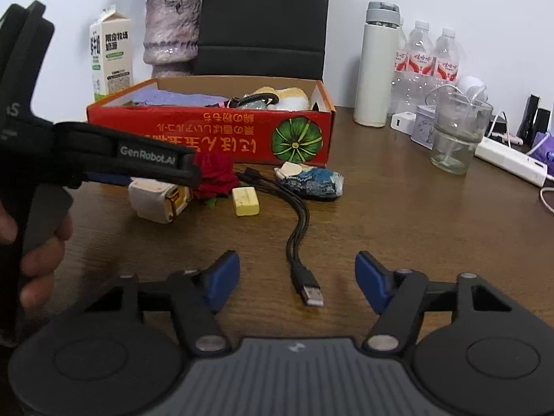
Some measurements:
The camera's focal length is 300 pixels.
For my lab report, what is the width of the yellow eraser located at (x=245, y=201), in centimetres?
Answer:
2.3 cm, roughly.
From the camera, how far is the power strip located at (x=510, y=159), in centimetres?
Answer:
It's 40.2 cm away.
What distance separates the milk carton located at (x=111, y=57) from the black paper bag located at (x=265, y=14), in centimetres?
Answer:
I'd say 31.3 cm.
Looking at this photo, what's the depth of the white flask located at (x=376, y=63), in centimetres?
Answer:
About 47.1 cm from the camera.
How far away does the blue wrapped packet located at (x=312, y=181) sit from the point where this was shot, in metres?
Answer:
About 0.282 m from the camera.
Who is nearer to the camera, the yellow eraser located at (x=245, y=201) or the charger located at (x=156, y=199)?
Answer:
I'd say the charger.
